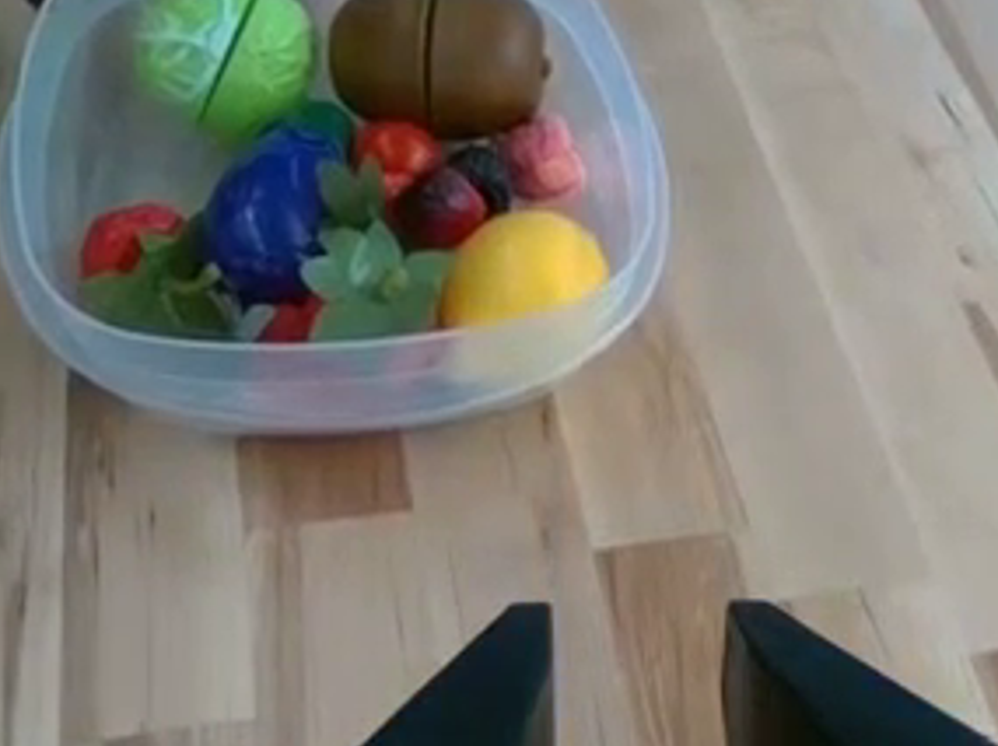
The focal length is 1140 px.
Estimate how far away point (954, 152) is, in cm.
39.7
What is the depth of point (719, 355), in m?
0.338
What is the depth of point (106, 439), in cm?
30.1
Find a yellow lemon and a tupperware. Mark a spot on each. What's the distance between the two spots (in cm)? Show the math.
Yellow lemon: pixel (530, 271), depth ≈ 28.4 cm
Tupperware: pixel (99, 152), depth ≈ 33.6 cm
Gap in the image plane ≈ 13.6 cm
Depth gap = 33.6 - 28.4 = 5.2 cm
Straight-line distance = sqrt(gap in the image plane^2 + depth gap^2) = sqrt(13.6^2 + 5.2^2) = 14.6 cm
